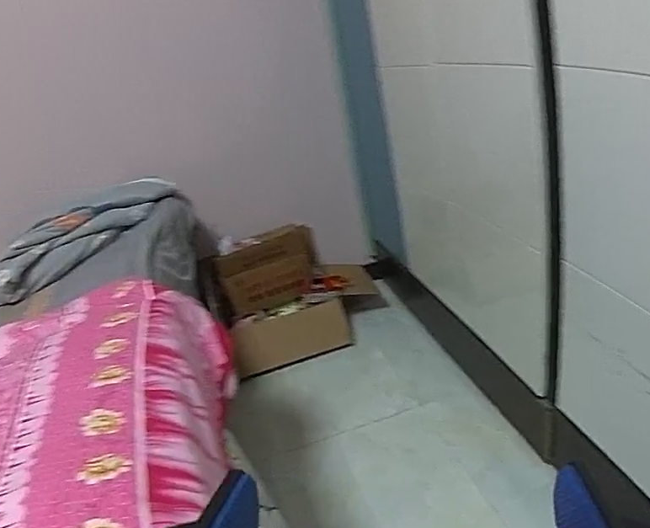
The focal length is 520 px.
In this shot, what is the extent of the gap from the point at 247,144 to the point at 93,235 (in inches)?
25.32

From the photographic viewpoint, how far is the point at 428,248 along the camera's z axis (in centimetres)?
138.8

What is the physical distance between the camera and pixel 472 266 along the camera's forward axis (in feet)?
3.70

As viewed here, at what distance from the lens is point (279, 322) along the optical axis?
1585 millimetres

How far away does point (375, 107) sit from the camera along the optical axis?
1.48 metres

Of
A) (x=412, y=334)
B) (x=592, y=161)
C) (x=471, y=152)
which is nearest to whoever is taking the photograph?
(x=592, y=161)

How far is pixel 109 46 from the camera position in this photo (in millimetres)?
1524

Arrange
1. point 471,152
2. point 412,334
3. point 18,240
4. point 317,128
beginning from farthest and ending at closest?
1. point 317,128
2. point 412,334
3. point 18,240
4. point 471,152

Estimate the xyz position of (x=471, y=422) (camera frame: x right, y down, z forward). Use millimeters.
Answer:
(358, 386, 1191)

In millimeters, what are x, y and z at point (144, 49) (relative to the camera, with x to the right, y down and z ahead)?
(-618, -727, 1558)

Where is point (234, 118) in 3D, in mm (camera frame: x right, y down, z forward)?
(-316, -500, 1708)

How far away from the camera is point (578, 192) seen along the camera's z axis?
0.69 m

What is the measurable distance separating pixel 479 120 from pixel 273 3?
1.03 meters

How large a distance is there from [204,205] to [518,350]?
1199 mm

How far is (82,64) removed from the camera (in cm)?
152.0

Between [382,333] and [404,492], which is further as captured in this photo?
[382,333]

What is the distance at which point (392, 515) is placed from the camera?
988 millimetres

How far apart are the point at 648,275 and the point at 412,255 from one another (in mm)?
970

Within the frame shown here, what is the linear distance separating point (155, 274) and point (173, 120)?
771 mm

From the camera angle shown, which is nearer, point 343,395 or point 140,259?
point 140,259

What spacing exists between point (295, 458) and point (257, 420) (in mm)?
209

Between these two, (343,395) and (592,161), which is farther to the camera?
(343,395)

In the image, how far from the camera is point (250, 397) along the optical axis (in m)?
1.49
